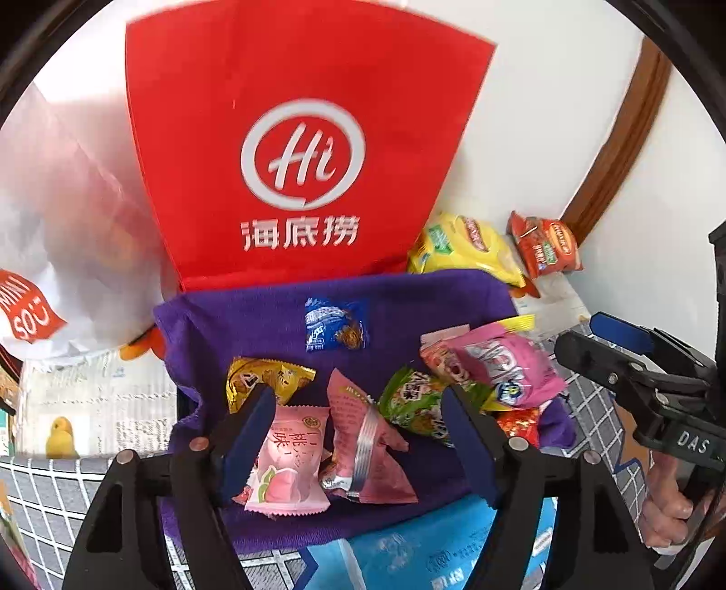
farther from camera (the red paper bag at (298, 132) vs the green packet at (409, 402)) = the green packet
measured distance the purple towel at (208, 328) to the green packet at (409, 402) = 18.0 cm
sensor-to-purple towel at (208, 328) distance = 22.2 cm
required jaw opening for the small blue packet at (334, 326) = 5.8 cm
